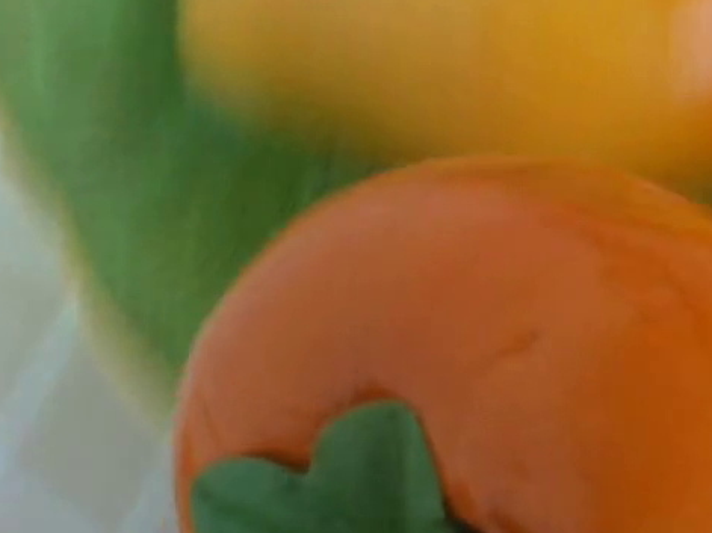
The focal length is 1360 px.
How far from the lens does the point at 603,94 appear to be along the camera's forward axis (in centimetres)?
22.7

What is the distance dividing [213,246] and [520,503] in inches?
7.33

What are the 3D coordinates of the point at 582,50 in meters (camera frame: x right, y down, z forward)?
(0.036, -0.035, 0.226)

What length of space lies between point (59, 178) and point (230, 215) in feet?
0.127

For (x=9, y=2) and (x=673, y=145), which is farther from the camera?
(x=9, y=2)

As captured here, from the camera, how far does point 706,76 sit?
0.229 meters

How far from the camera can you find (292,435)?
13.3cm

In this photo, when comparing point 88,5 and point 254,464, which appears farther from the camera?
point 88,5

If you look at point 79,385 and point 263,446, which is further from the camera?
point 79,385

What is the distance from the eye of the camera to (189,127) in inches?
11.78

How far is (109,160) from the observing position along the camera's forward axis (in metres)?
0.300

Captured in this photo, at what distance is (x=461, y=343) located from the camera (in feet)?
0.392

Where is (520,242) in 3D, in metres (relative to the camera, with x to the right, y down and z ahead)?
(0.014, -0.002, 0.122)

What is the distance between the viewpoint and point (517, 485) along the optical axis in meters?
0.111

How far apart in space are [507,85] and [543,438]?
12.6 centimetres

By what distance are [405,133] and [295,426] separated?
4.46 inches

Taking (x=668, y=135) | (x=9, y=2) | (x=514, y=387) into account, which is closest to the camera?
(x=514, y=387)

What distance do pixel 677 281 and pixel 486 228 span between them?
0.018 m

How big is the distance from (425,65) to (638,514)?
0.461 ft

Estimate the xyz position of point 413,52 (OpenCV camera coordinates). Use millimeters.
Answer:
(10, -36, 233)

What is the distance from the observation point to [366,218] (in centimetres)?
13.4

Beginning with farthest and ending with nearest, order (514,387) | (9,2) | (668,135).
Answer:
1. (9,2)
2. (668,135)
3. (514,387)

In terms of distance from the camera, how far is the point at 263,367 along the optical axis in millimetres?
138
